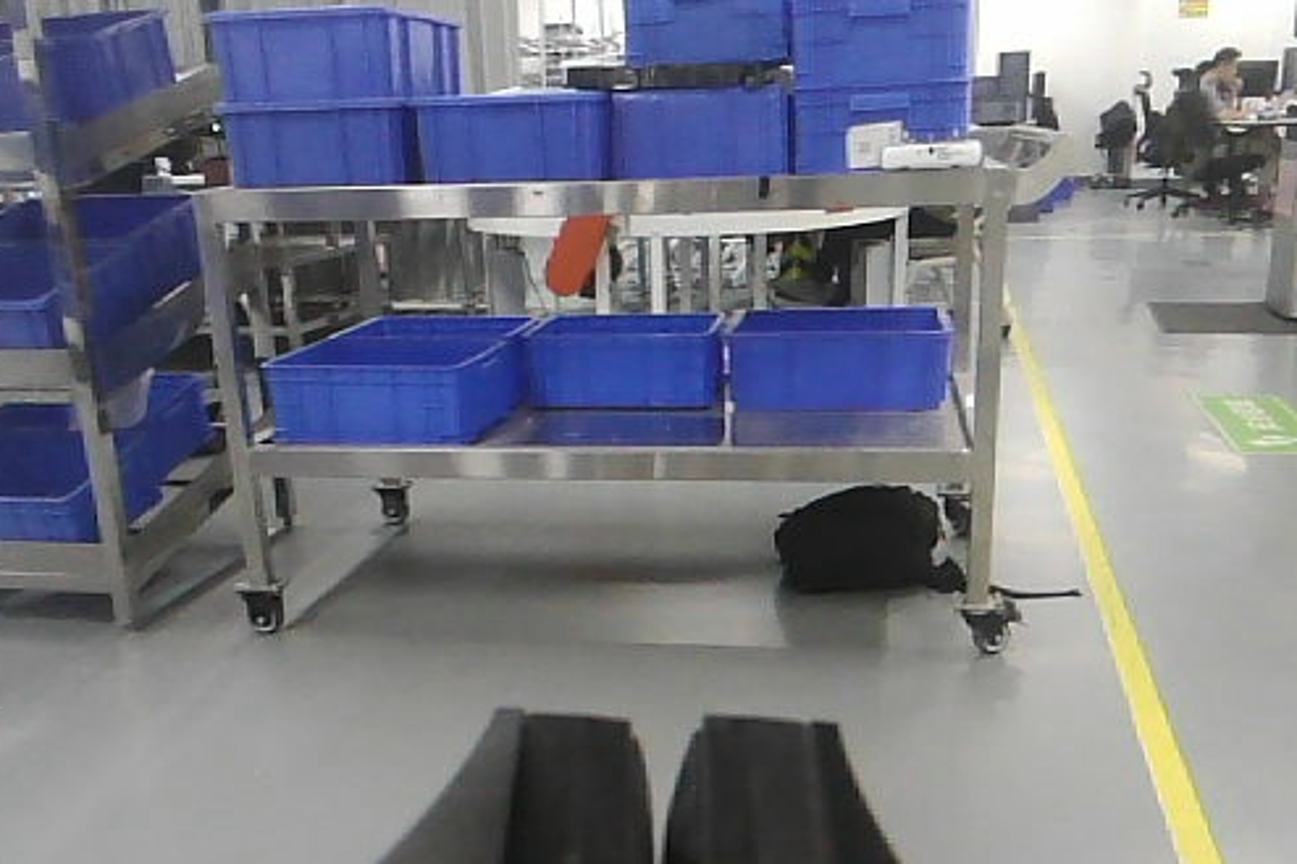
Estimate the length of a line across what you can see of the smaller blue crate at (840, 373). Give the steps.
True size: about 19.0 cm
Endpoints: (840, 308), (840, 410)
Size in pixels = 410 - 308 = 102 px
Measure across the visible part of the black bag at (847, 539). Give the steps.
True size: about 32.3 cm
Endpoints: (775, 539), (938, 539)
Size in pixels = 938 - 775 = 163 px
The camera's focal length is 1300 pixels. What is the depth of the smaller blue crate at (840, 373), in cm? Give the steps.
Depth = focal length * true size / size in pixels = 1300 * 19.0 / 102 = 242.2 cm
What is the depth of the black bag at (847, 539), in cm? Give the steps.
Depth = focal length * true size / size in pixels = 1300 * 32.3 / 163 = 257.6 cm
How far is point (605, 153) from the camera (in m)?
2.202
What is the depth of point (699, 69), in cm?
229.1
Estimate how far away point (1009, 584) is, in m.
2.691
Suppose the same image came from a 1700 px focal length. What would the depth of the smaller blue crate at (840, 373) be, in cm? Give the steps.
Depth = focal length * true size / size in pixels = 1700 * 19.0 / 102 = 316.7 cm
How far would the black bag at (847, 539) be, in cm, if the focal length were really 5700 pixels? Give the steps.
Depth = focal length * true size / size in pixels = 5700 * 32.3 / 163 = 1129.5 cm
